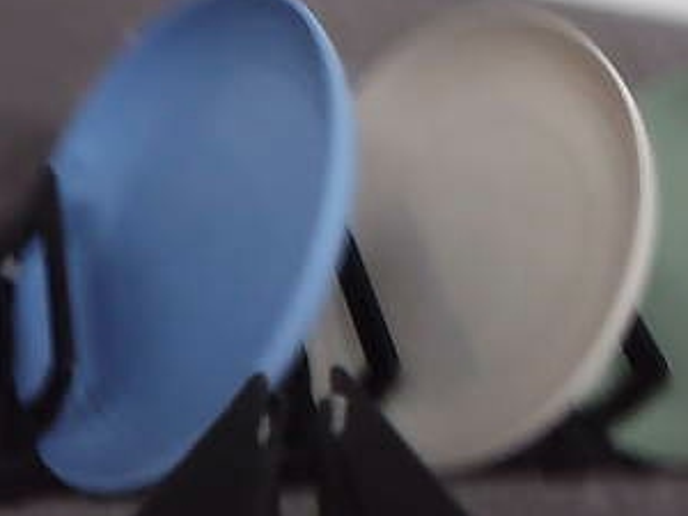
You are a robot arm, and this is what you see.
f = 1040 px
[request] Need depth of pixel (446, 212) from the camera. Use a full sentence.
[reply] From the lens, pixel (446, 212) is about 48.7 centimeters away.
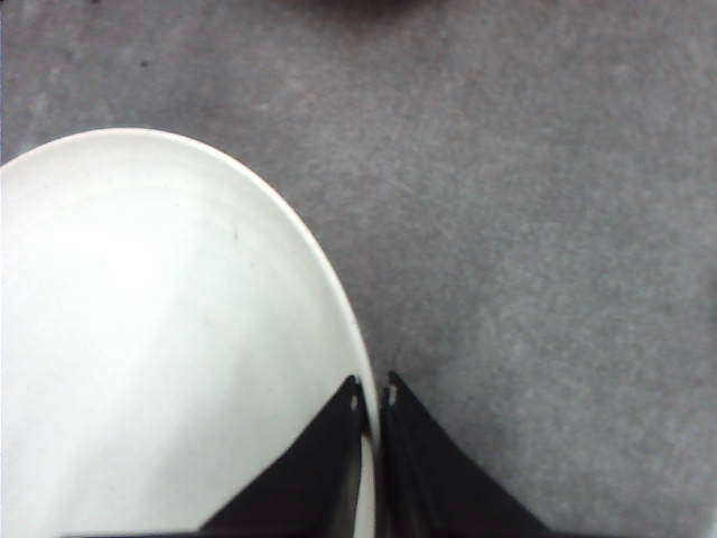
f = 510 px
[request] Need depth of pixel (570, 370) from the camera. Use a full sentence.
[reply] From the lens, pixel (570, 370) is about 13.3 centimeters away.
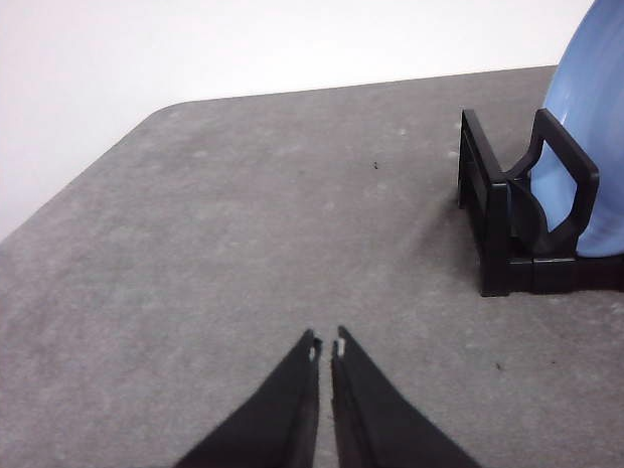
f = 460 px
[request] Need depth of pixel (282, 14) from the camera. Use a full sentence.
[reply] From the lens, pixel (282, 14) is about 65.5 centimeters away.
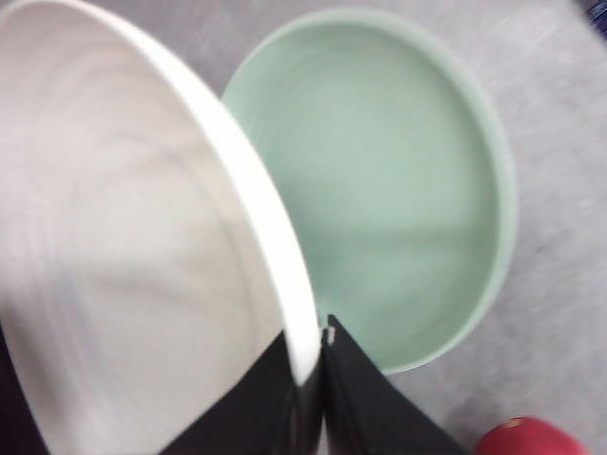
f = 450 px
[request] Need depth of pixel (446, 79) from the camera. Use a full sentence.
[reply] From the lens, pixel (446, 79) is about 20.7 centimeters away.
